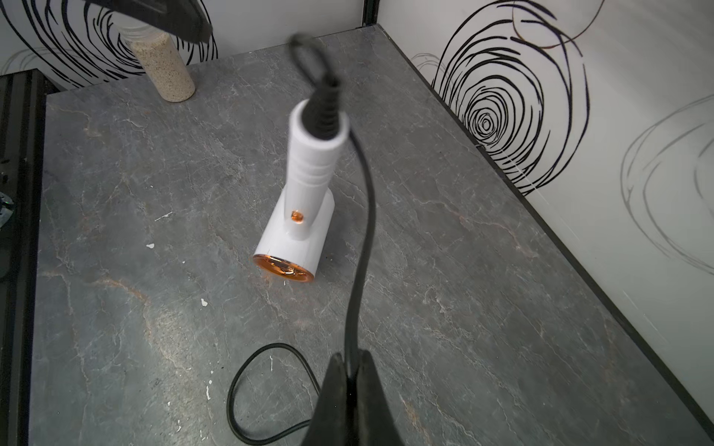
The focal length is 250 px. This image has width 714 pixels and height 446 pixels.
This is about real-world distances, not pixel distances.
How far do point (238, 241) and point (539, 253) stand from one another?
1.529 feet

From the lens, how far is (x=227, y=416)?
28.0 cm

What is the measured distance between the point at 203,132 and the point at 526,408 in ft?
2.03

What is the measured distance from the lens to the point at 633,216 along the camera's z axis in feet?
1.10

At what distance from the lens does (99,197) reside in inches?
15.08

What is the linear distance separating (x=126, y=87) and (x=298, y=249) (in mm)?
510

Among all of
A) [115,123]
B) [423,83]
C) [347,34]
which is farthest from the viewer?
[347,34]

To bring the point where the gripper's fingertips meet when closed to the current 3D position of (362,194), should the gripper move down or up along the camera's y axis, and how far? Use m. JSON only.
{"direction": "up", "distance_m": 0.093}

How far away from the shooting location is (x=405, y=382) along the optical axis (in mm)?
307

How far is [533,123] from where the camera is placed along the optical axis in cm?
41.2

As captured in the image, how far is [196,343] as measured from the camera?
0.31 metres

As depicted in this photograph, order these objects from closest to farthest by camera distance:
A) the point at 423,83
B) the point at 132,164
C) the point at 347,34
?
1. the point at 132,164
2. the point at 423,83
3. the point at 347,34

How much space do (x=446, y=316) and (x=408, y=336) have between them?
2.43 inches

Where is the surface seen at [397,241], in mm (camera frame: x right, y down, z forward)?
(74, 28, 386)

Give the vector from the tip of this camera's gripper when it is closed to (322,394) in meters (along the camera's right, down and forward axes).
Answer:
(-0.008, -0.004, -0.023)

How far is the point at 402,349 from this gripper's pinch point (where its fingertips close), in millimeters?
259

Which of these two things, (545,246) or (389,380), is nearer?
(389,380)

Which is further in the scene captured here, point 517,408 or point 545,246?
point 545,246

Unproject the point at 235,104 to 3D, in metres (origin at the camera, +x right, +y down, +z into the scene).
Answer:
(-0.222, -0.212, 0.484)

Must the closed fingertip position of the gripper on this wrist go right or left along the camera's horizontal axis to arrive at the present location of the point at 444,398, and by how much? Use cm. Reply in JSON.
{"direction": "right", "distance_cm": 11.4}

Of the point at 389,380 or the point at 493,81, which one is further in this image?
the point at 493,81

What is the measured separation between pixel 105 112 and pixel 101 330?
0.37 meters

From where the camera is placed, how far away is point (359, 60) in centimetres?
56.9

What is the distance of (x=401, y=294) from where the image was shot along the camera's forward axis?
35.2cm

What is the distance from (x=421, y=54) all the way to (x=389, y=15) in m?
0.15

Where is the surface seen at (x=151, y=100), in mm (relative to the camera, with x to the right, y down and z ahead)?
(-377, -217, 476)

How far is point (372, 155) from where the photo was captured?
1.493 ft
